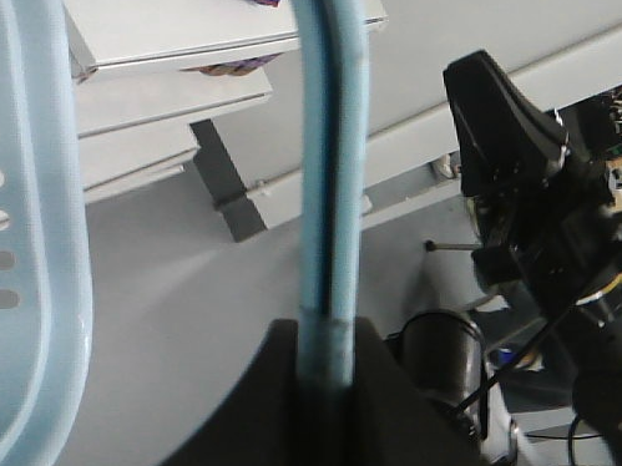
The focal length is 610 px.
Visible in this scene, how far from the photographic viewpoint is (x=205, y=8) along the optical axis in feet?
2.174

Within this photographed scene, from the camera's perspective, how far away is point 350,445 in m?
0.087

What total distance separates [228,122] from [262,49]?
765mm

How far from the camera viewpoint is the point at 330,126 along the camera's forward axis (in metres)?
0.091

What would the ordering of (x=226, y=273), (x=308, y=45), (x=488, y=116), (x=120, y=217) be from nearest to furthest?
1. (x=308, y=45)
2. (x=488, y=116)
3. (x=120, y=217)
4. (x=226, y=273)

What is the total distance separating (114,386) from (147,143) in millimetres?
483

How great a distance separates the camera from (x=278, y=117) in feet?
4.813

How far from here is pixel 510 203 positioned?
1.094 ft

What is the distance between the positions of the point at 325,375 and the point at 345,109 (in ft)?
0.134

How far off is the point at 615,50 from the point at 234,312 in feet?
3.412

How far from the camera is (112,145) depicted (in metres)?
1.122

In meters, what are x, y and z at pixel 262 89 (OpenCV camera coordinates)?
(-0.099, -0.293, 1.239)

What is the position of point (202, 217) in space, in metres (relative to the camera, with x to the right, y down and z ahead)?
(-0.278, -0.040, 1.581)

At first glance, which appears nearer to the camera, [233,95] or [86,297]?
[86,297]

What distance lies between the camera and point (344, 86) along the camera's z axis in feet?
0.289

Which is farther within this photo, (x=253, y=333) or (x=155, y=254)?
(x=253, y=333)

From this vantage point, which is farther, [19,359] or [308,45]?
[19,359]

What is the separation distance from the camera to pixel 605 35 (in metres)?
1.187

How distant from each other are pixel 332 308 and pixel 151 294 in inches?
52.49

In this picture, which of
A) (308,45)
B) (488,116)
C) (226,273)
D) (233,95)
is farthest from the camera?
(226,273)

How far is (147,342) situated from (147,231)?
25.4cm

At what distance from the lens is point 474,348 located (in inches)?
17.37

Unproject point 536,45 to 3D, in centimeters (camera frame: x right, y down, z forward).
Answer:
(46.1, -38.3, 123.6)
